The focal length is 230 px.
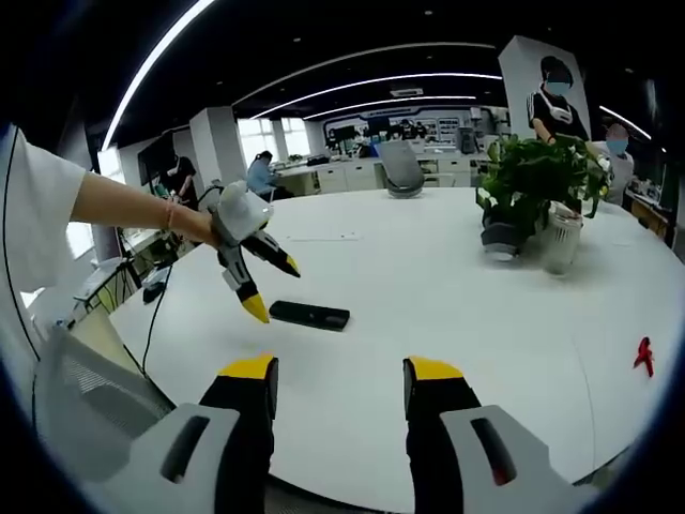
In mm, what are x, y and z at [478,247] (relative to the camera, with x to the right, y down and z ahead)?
(337, -20, 476)

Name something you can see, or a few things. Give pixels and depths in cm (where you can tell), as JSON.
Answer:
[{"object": "grey office chair", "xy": [402, 171], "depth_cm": 150.0}, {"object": "large white oval table", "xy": [460, 311], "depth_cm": 32.6}, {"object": "leafy potted plant", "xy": [535, 182]}, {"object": "pale cup", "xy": [557, 244]}]

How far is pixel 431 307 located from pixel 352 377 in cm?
17.7

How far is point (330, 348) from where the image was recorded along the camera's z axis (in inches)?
12.50

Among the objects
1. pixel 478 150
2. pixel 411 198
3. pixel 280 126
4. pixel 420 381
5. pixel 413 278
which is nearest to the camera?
pixel 420 381

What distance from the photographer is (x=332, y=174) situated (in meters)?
2.707

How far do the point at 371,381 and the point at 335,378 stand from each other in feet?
0.160

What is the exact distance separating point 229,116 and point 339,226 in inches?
158.89

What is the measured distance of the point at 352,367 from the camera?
0.279 m

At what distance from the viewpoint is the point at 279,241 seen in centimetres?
73.7

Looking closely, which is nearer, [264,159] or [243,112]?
[264,159]

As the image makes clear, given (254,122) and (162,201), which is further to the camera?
(254,122)

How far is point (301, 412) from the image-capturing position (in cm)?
22.6

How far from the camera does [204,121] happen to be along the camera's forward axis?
2.869 m

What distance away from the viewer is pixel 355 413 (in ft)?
0.710

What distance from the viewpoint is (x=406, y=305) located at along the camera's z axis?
1.208 feet

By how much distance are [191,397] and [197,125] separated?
4.438 metres

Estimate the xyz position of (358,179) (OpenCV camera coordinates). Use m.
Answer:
(0.206, -0.923, 2.597)
